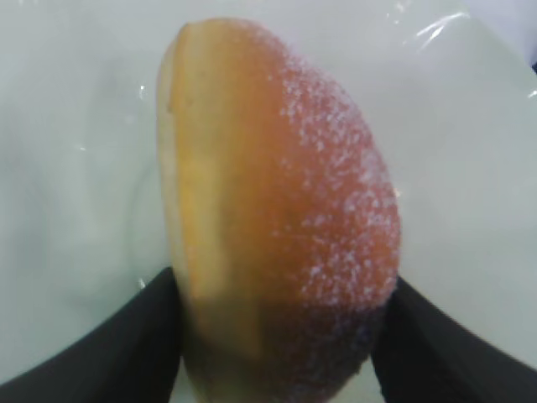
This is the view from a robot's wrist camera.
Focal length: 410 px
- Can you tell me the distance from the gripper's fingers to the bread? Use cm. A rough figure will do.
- approximately 4 cm
